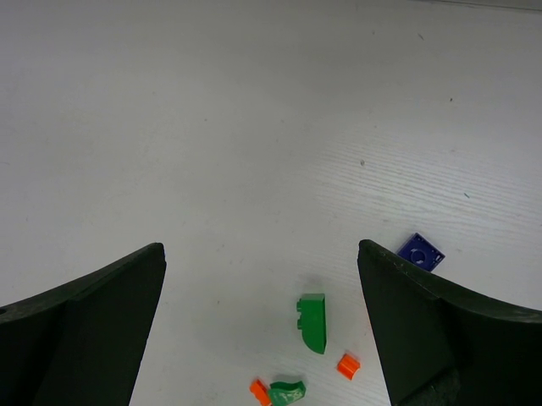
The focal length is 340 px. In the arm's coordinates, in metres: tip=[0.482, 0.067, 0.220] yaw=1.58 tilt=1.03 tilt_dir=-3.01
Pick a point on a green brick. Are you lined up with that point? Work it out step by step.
Green brick: pixel (312, 321)
Spot straight below the gripper: (309, 250)
Error right in the picture ~ 0.004 m
Error up in the picture ~ -0.063 m
Picture right, in the arm's axes = (cos(yaw), sin(yaw)) = (cos(1.58), sin(1.58)) = (-0.009, 1.000)
Picture up, in the arm's axes = (-sin(yaw), cos(yaw)) = (-1.000, -0.009)
Move = error right * picture right + error up * picture up = 0.004 * (-0.009, 1.000) + (-0.063) * (-1.000, -0.009) = (0.063, 0.005) m
Goal = tip + move = (0.482, 0.067) + (0.063, 0.005) = (0.545, 0.072) m
Distance to move = sqrt(0.063**2 + 0.005**2) = 0.063 m
Lined up (within 0.02 m)? 0.063 >= 0.02, so no
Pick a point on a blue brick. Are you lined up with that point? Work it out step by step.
Blue brick: pixel (421, 253)
Spot straight below the gripper: (309, 250)
Error right in the picture ~ 0.102 m
Error up in the picture ~ -0.005 m
Picture right, in the arm's axes = (cos(yaw), sin(yaw)) = (cos(1.58), sin(1.58)) = (-0.009, 1.000)
Picture up, in the arm's axes = (-sin(yaw), cos(yaw)) = (-1.000, -0.009)
Move = error right * picture right + error up * picture up = 0.102 * (-0.009, 1.000) + (-0.005) * (-1.000, -0.009) = (0.004, 0.102) m
Goal = tip + move = (0.482, 0.067) + (0.004, 0.102) = (0.486, 0.169) m
Distance to move = sqrt(0.004**2 + 0.102**2) = 0.102 m
Lined up (within 0.02 m)? 0.102 >= 0.02, so no
